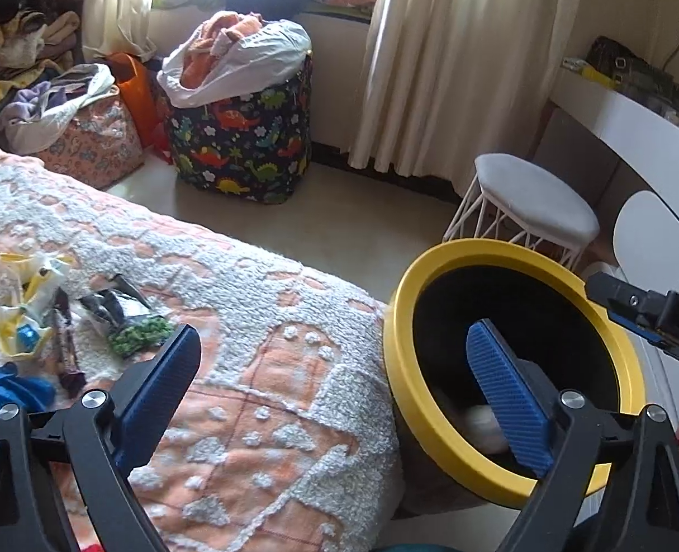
> In this photo, does the bed seen at (274,329) lie less than 500 mm from the point the shot was taken from? (Y/N)
Y
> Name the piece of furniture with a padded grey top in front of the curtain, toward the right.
a stool
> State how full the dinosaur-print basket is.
full to overflowing
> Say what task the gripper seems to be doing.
putting trash in a bin
